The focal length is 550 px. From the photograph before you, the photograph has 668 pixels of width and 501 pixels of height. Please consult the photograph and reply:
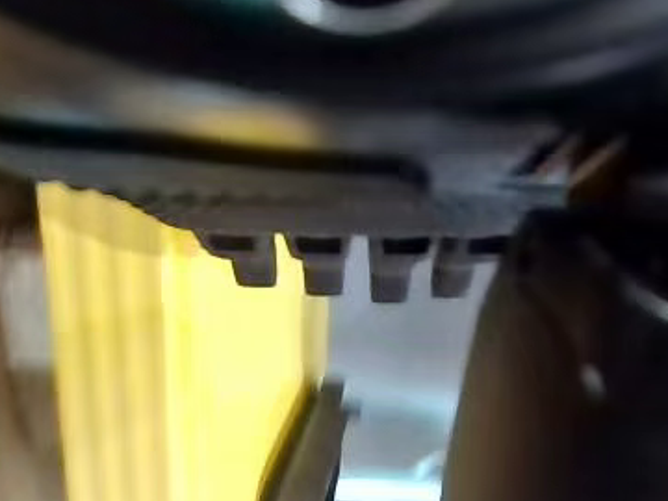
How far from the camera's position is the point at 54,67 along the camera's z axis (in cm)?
4.9

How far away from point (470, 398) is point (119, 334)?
178 millimetres

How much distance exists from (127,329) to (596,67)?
0.20 meters

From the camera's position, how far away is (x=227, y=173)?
6.0 centimetres

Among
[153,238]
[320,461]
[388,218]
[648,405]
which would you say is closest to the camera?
[648,405]

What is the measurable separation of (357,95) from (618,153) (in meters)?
0.03

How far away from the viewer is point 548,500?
0.05 meters

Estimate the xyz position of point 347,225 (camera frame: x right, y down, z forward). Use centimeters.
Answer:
(0.2, -0.3, 8.1)

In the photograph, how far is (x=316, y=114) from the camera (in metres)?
0.05

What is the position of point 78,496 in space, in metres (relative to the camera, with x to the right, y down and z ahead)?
(-0.107, 0.103, 0.225)

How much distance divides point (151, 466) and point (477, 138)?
0.703 feet

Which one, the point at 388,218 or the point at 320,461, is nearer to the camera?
the point at 388,218

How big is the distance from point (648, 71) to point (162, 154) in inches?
1.73

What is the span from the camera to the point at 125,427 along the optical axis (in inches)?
8.54

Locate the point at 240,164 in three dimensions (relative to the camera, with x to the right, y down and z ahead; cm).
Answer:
(-0.9, -0.8, 5.9)

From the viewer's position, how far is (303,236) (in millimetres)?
101

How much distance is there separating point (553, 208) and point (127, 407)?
202 millimetres

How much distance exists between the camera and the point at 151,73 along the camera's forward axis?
48 mm

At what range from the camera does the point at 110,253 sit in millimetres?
205

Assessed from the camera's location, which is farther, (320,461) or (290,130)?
(320,461)

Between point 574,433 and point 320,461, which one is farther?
point 320,461

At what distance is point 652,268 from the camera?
1.83 inches

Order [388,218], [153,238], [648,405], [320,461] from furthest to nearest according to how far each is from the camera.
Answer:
[320,461] > [153,238] > [388,218] > [648,405]
